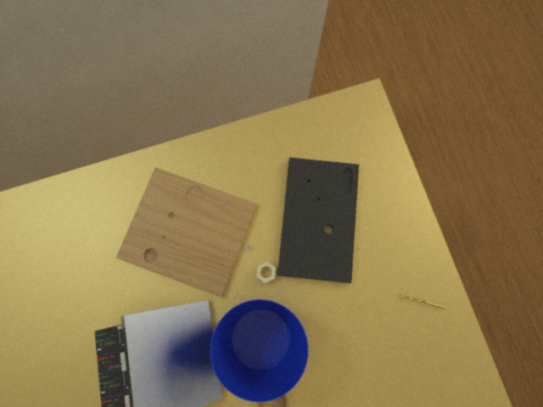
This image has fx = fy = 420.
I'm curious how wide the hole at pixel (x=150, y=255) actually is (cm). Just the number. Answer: 2.5
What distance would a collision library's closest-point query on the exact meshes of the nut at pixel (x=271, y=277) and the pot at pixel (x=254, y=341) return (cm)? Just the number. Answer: 3.8
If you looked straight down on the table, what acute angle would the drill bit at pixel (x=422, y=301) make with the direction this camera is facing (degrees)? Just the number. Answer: 77
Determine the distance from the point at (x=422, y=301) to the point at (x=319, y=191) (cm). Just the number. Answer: 26.6
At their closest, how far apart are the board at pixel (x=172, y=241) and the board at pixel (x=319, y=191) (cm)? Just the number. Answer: 5.0
